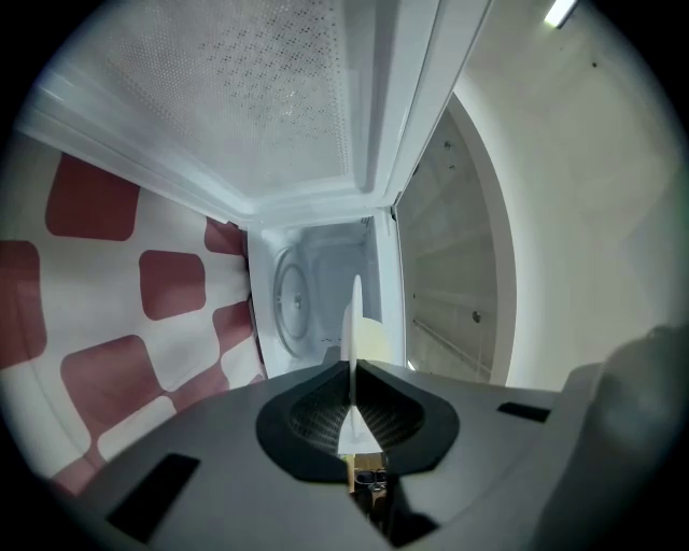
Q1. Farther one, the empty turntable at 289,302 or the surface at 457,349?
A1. The surface at 457,349

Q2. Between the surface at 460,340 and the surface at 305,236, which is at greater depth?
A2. The surface at 460,340

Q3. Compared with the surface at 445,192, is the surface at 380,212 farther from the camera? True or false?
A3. False

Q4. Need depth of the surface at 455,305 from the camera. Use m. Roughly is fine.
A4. 3.4 metres

